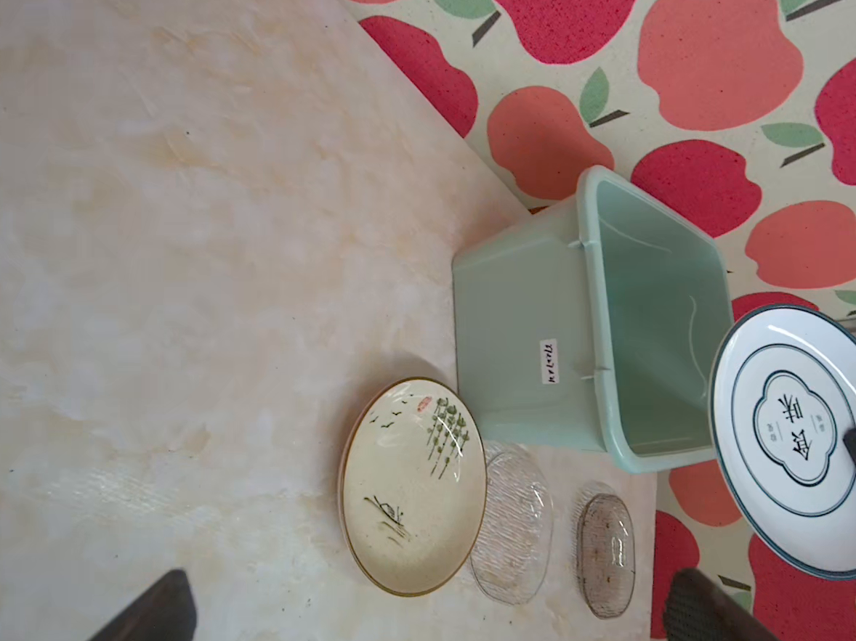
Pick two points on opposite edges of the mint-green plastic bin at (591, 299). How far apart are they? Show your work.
Actual span ≈ 23.8 cm
Edge pixels: (572, 448), (608, 170)
Apparent span = √((608 − 572)² + (448 − 170)²) = 280 px
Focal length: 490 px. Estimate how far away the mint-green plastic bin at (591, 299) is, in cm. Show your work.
Distance = focal length × actual span / apparent span = 490 × 23.8 / 280 = 41.6 cm
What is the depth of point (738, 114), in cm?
54.8
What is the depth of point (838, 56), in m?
0.478
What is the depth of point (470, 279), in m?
0.545
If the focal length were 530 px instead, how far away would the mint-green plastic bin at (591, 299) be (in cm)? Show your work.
Distance = focal length × actual span / apparent span = 530 × 23.8 / 280 = 45.0 cm
